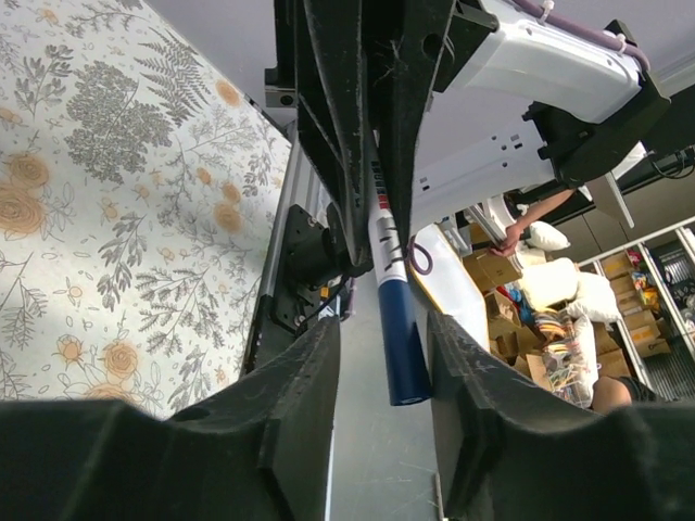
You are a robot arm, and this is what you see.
- the spot at pixel (613, 137) camera depth: 40.1 cm
- the spot at pixel (15, 355) camera depth: 34.1 cm
- the spot at pixel (292, 43) or the spot at pixel (672, 204) nearer camera: the spot at pixel (292, 43)
- shallower of the spot at pixel (598, 268) and the spot at pixel (436, 232): the spot at pixel (436, 232)
